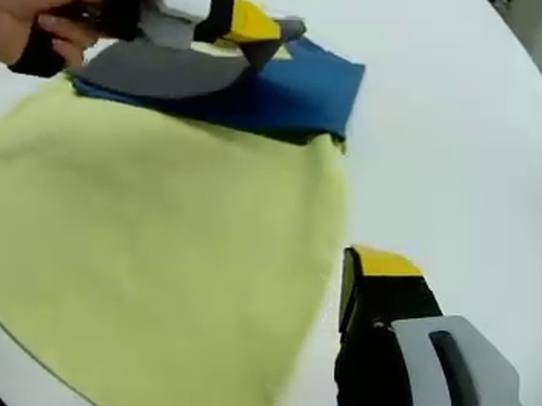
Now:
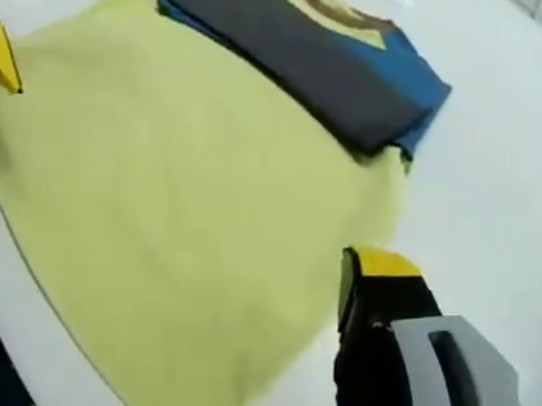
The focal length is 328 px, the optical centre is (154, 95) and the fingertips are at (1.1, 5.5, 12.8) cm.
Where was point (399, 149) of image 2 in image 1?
[329, 135]
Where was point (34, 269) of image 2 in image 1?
[27, 347]
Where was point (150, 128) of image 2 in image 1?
[95, 196]
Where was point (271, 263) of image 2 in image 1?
[240, 276]
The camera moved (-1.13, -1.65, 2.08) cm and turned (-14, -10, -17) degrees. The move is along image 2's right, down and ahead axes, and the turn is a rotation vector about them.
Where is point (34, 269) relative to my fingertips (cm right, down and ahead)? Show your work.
Same point in image 1: (27, 347)
Lens distortion: too large to triangulate
Depth ≈ 16.0 cm
Right of the camera ≈ -6.9 cm
Down from the camera ≈ 10.0 cm
Offset = (right, down, depth) − fingertips = (-6.9, 10.0, 16.0) − (1.1, 5.5, 12.8) = (-8.0, 4.5, 3.2) cm
If I closed now, would that point be between the fingertips? no
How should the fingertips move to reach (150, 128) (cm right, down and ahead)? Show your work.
Same point in image 1: (95, 196)
Lens distortion: too large to triangulate
Depth ≈ 23.3 cm
Right of the camera = (x − centre x) × depth ÷ focal length = (150 − 154) × 23.3 ÷ 328 = -0.3 cm
Down from the camera = (y − centre y) × depth ÷ focal length = (128 − 95) × 23.3 ÷ 328 = 2.3 cm
Offset = (right, down, depth) − fingertips = (-0.3, 2.3, 23.3) − (1.1, 5.5, 12.8) = (-1.4, -3.2, 10.5) cm
If I closed now, would that point be between the fingertips? no
